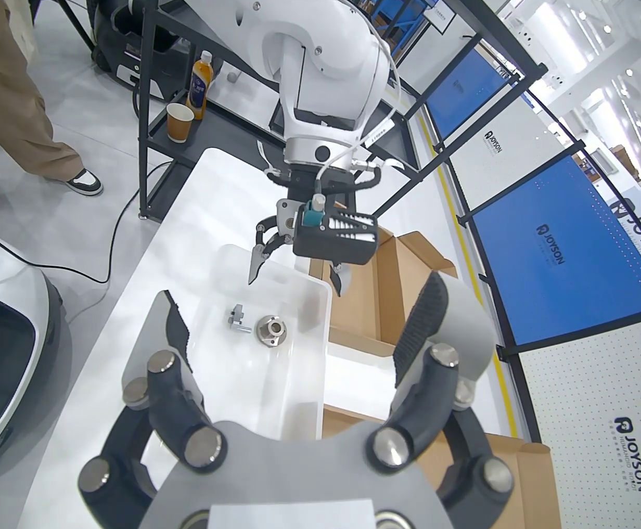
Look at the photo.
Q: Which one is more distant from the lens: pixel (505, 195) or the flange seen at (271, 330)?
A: pixel (505, 195)
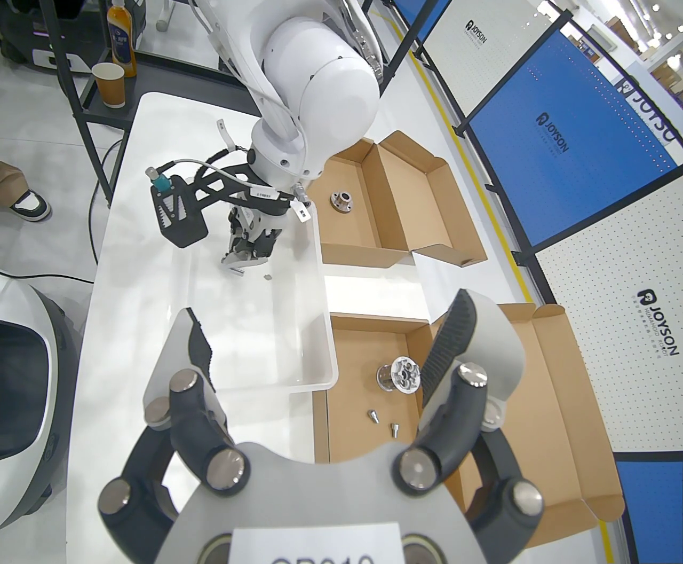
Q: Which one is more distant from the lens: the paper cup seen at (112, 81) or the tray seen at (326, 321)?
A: the paper cup
